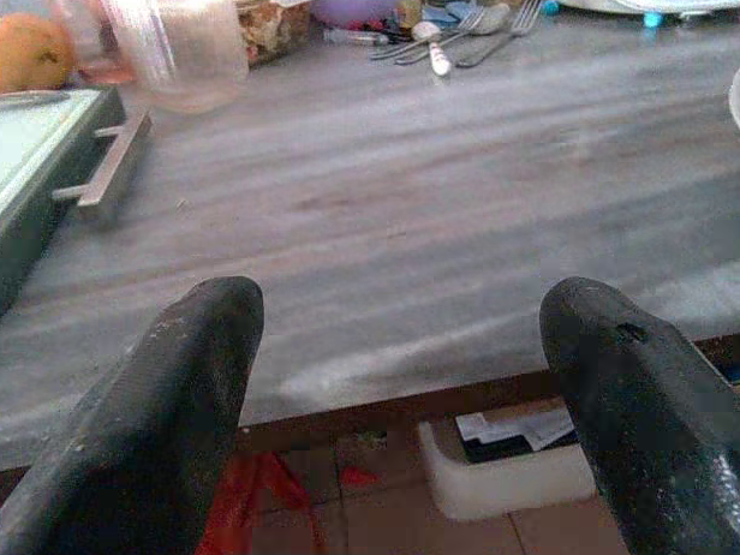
Need to know the nearer one: the point at (648, 428) or the point at (568, 334).
[A] the point at (648, 428)
[B] the point at (568, 334)
=> A
Depth ordering question: the point at (473, 67) in front of the point at (618, 404) relative to the camera?
[A] Yes
[B] No
=> B
From where this photo was taken, how far away is the point at (405, 213)?
[A] 9 inches
[B] 5 inches
=> A
Pick the farther one: the point at (230, 63) or the point at (632, 118).
[A] the point at (632, 118)
[B] the point at (230, 63)
=> B
How far does the point at (473, 67) sit from the point at (568, 334)?
[A] 6 inches
[B] 10 inches
[C] 15 inches
[D] 22 inches
=> C
Estimate the distance that separates the point at (405, 213) and the point at (618, 404).
[A] 2 inches
[B] 4 inches
[C] 1 inch
[D] 7 inches
=> D
